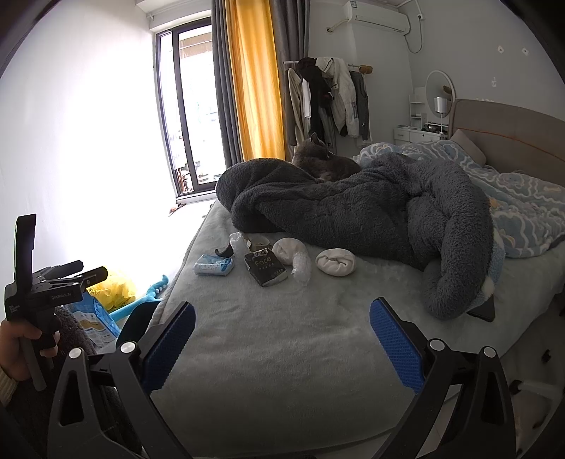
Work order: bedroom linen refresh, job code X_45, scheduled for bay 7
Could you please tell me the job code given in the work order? X_45
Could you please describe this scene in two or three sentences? This is a bedroom with light walls, where a large bed takes up most of the view and a thick fluffy cover lies bunched across it. A few small items are set out on the sheet, and clothes hang on a rack near the curtains at the back. Dark gripper jaws with blue pads reach in from the bottom, and a hand holds another black device at the left.
Tell me by how much the cat at x=323, y=161 is farther from the camera than the blue tissue pack at x=214, y=265. Use cm. Leave out the unit. 35.3
Estimate how far from the lens the grey fleece blanket at x=353, y=215 is. Use cm. Leave out the unit. 44.4
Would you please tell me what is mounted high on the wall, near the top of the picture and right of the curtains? A white air conditioner
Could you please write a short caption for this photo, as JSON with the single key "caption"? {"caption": "A gripper reaches toward small items laid out on a bed in a bedroom"}
